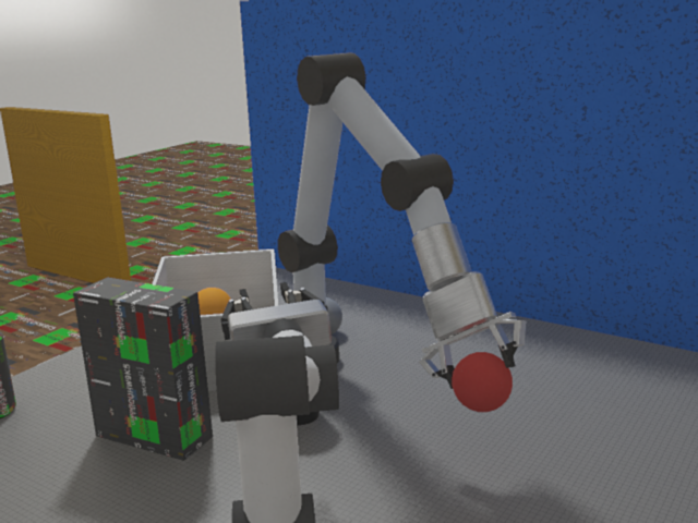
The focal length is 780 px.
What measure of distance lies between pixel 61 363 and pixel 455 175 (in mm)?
739

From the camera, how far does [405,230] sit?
57.92 inches

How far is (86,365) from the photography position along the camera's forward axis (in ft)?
3.320

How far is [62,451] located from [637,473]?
72.3 centimetres

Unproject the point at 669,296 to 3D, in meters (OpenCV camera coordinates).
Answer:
(0.505, 0.056, 1.226)

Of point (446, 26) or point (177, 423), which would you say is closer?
point (177, 423)

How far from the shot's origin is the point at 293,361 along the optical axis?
0.559 m

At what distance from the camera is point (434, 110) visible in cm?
136.4

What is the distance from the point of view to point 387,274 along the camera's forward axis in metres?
1.524

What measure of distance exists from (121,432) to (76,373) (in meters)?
0.254

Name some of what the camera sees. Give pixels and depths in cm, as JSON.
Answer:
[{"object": "box", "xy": [145, 365], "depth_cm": 96.2}]

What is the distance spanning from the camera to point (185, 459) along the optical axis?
38.83 inches

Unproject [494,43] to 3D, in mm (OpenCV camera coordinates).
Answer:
(238, -357, 1268)

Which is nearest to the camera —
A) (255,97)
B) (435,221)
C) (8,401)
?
(435,221)

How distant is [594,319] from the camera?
1307mm

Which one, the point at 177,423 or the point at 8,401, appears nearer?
the point at 177,423

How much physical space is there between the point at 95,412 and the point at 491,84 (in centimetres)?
80.1

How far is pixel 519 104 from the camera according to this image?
127.3cm
